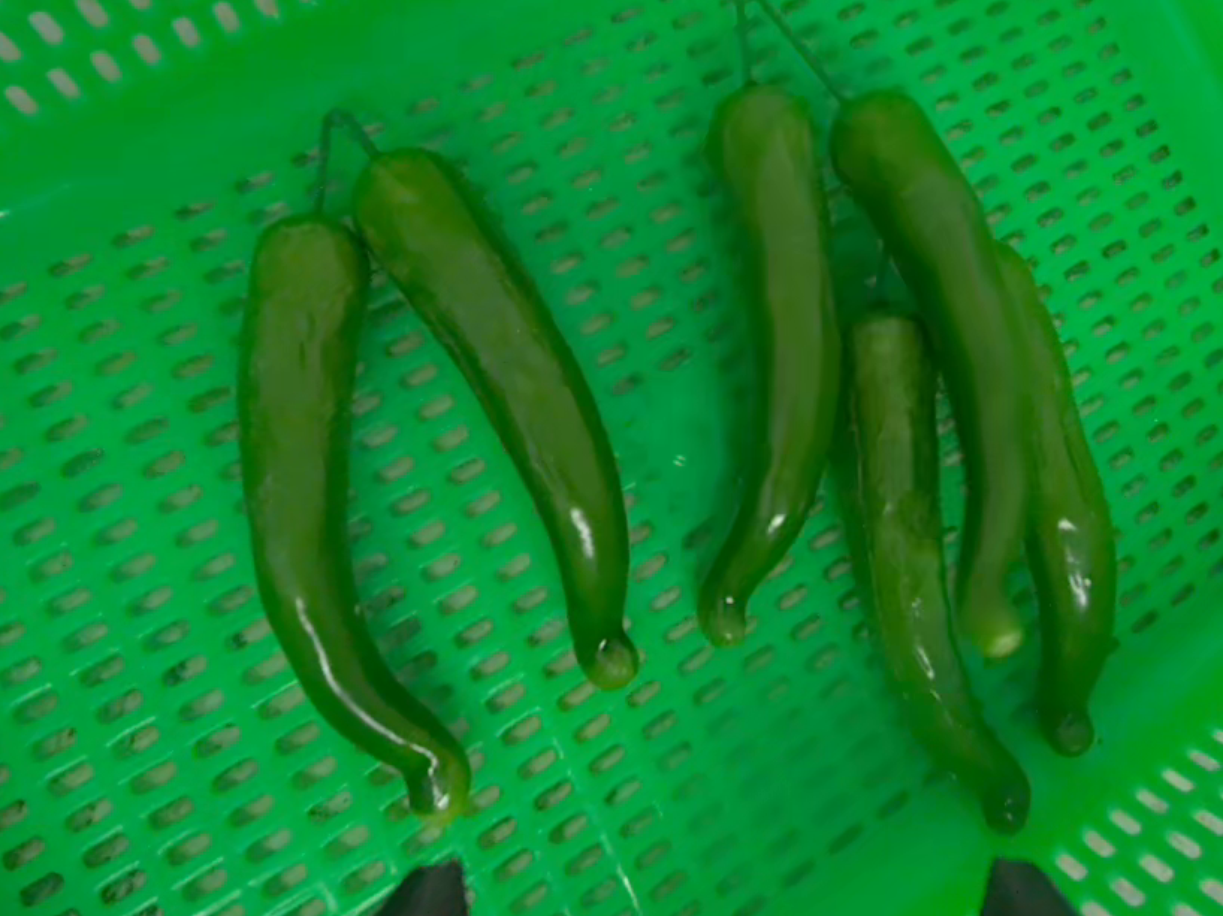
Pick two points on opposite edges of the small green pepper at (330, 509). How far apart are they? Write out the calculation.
Actual size: about 8.9 cm
Edge pixels: (272, 228), (382, 760)
Apparent size = sqrt((382 - 272)^2 + (760 - 228)^2) = 543 px
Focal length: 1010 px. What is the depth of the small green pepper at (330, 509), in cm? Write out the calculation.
Depth = focal length * actual size / apparent size = 1010 * 8.9 / 543 = 16.6 cm
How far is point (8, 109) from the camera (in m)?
0.170
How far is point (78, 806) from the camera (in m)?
0.176
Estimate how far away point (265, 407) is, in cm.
17.2
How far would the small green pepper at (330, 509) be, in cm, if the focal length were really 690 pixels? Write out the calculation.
Depth = focal length * actual size / apparent size = 690 * 8.9 / 543 = 11.3 cm
